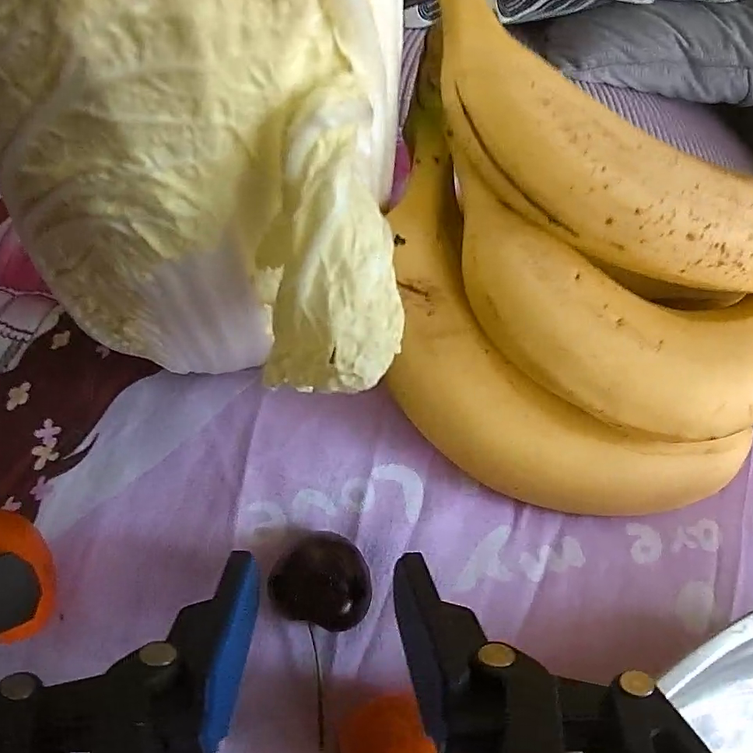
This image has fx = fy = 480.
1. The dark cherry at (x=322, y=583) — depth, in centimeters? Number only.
12
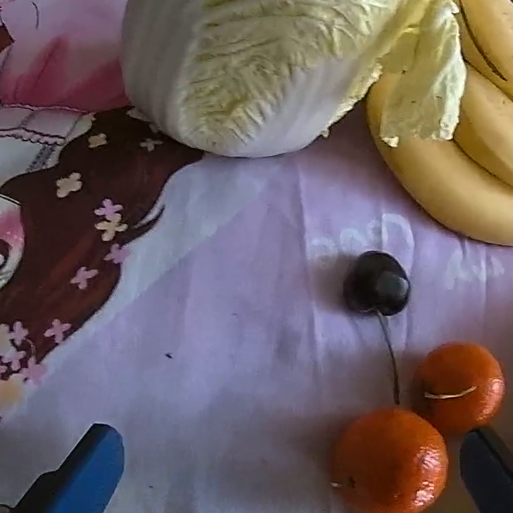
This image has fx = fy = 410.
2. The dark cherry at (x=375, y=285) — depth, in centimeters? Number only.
16
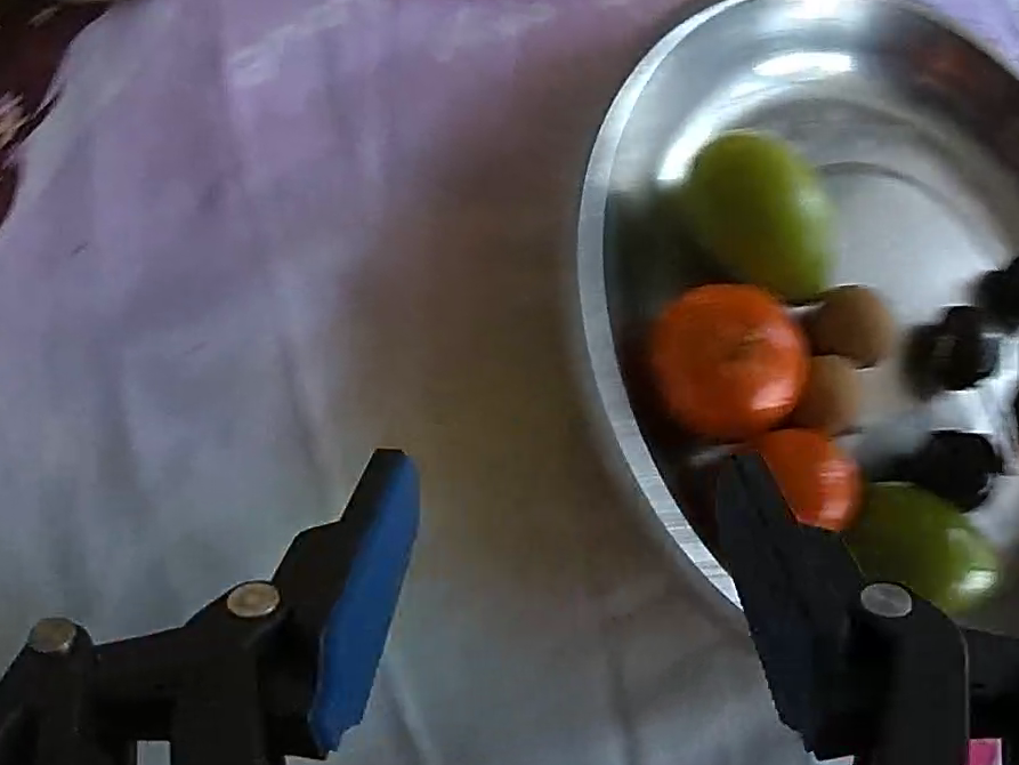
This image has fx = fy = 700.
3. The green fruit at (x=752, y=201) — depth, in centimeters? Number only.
18
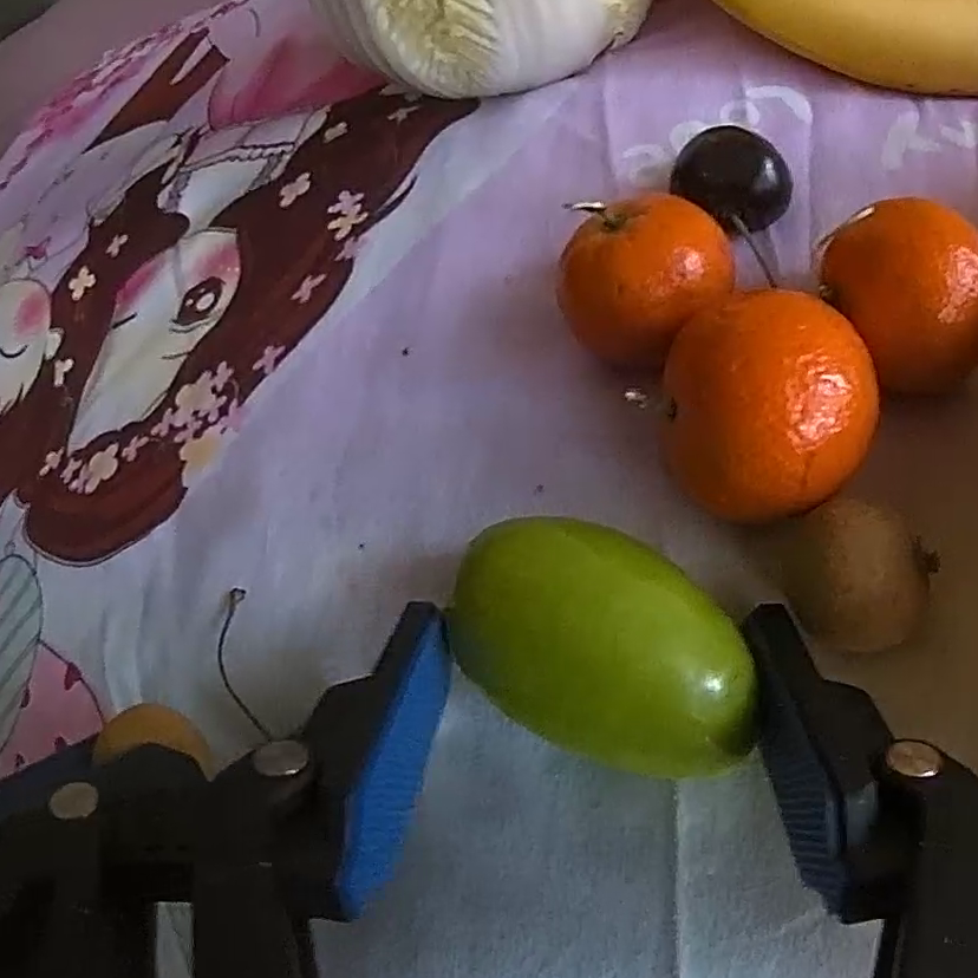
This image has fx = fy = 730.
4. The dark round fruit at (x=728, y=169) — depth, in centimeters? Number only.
15
